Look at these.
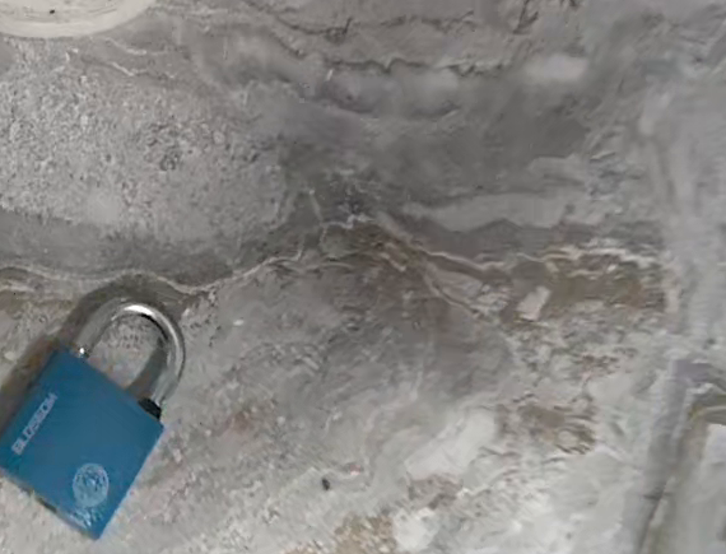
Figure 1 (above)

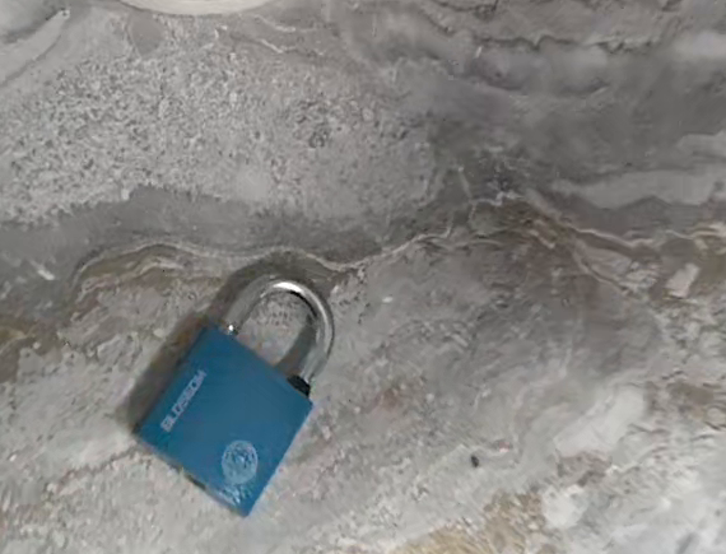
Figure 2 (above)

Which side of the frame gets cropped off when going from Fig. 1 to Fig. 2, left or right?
Right.
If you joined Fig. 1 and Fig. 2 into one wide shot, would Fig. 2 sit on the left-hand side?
Yes.
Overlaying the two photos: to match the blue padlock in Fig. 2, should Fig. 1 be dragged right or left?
Right.
